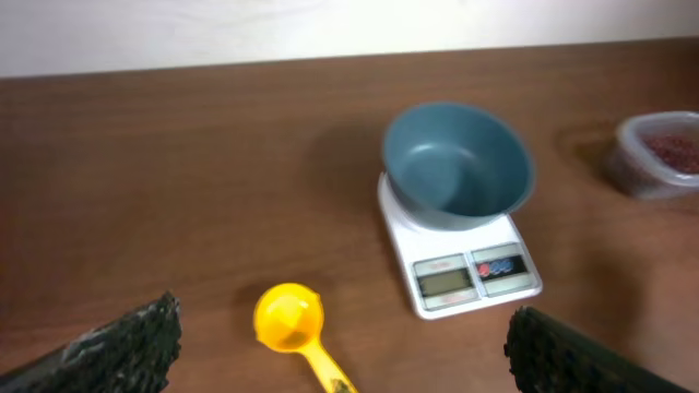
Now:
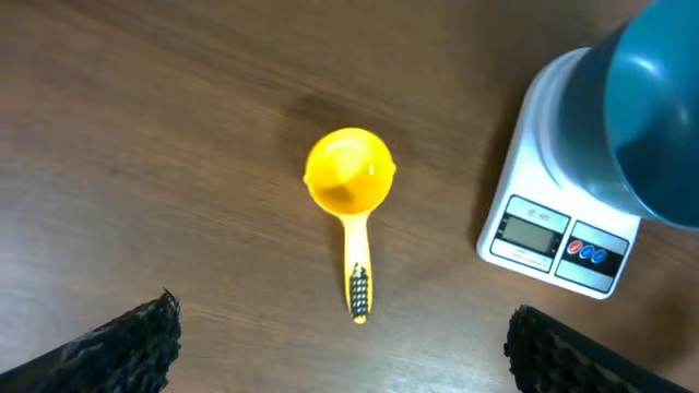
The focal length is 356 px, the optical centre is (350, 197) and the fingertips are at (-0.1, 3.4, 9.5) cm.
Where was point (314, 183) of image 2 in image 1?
[270, 339]
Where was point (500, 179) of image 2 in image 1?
[397, 259]
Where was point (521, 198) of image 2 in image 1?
[420, 261]
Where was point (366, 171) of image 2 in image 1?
[303, 310]
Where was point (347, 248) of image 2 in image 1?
[318, 372]
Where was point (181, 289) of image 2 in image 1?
out of view
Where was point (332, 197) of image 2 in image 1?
[290, 342]
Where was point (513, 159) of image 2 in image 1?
[396, 242]
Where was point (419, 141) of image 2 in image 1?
[331, 270]
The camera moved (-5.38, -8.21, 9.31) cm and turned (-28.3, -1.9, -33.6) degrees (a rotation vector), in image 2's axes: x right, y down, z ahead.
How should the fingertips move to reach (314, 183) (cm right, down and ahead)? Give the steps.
Match in image 1: (270, 339)
Lens distortion: small
With the camera's turn undone = (270, 339) rotated by (28.3, 1.9, 33.6) degrees = (272, 104)
Parallax in y = 104 - 183 = -79 px
Pixels from centre = 104 - 197 = -93 px
Depth = (focal length * move down - pixels from centre * move ahead) / parallax = (356 * (-8.21) - (-93) * 9.31) / (-79) = (-2922.76 - (-865.83)) / (-79) = -2056.93 / (-79) = 26.0 cm
Right of the camera = (x - centre x) * depth / focal length = (314 - 350) * 26.0 / 356 = -2.6 cm
Down from the camera = (y - centre y) * depth / focal length = (183 - 197) * 26.0 / 356 = -1.0 cm
Offset = (right, down, depth) - fingertips = (-2.6, -1.0, 26.0) - (-0.1, 3.4, 9.5) = (-2.5, -4.4, 16.5) cm
Between the fingers? no
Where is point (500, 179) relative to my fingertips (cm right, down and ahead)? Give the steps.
Match in image 1: (397, 259)
Lens distortion: small
With the camera's turn undone = (397, 259) rotated by (28.3, 1.9, 33.6) degrees = (418, 109)
Parallax in x = 418 - 500 = -82 px
Pixels from centre = 418 - 350 = 68 px
Depth = (focal length * move right - pixels from centre * move ahead) / parallax = (356 * (-5.38) - 68 * 9.31) / (-82) = (-1915.28 - 633.08) / (-82) = -2548.36 / (-82) = 31.1 cm
Right of the camera = (x - centre x) * depth / focal length = (500 - 350) * 31.1 / 356 = 13.1 cm
Down from the camera = (y - centre y) * depth / focal length = (179 - 197) * 31.1 / 356 = -1.6 cm
Offset = (right, down, depth) - fingertips = (13.1, -1.6, 31.1) - (-0.1, 3.4, 9.5) = (13.2, -5.0, 21.6) cm
Between the fingers? no
